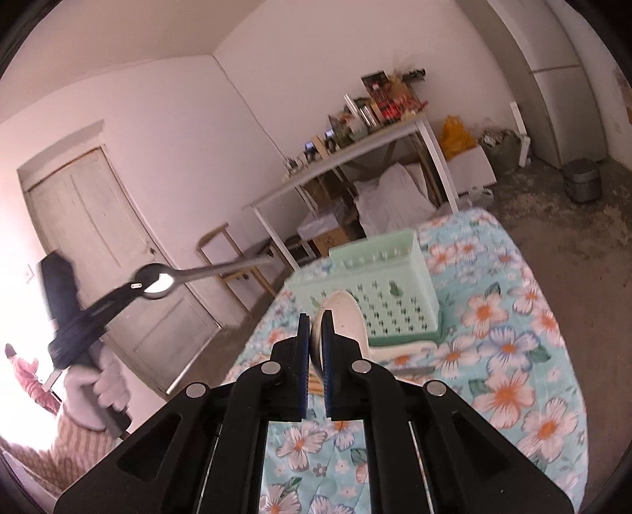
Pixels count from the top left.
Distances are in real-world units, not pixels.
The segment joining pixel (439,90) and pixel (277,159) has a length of 185 centimetres.
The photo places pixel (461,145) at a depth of 142 centimetres.
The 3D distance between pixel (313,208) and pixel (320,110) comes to 107 centimetres.
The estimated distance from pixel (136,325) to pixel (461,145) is 276 centimetres.
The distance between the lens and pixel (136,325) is 141 centimetres.
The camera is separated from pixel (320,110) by 207 centimetres.
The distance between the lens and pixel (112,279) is 133 centimetres.
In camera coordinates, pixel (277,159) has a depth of 255 centimetres.
